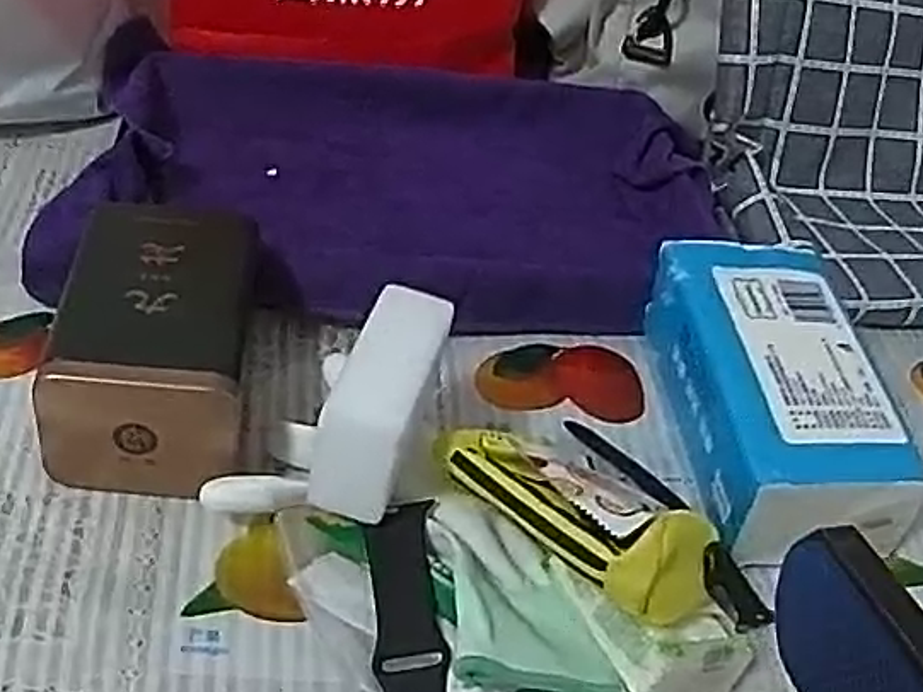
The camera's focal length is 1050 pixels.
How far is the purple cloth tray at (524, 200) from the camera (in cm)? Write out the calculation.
True size ≈ 34.4 cm
Edges: (93, 163), (713, 205)
Size in the image = √((713 - 93)² + (205 - 163)²) = 621 px
Depth = focal length × true size / size in the image = 1050 × 34.4 / 621 = 58.2 cm
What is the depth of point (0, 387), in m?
0.460
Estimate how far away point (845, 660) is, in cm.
9.2
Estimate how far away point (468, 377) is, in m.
0.491
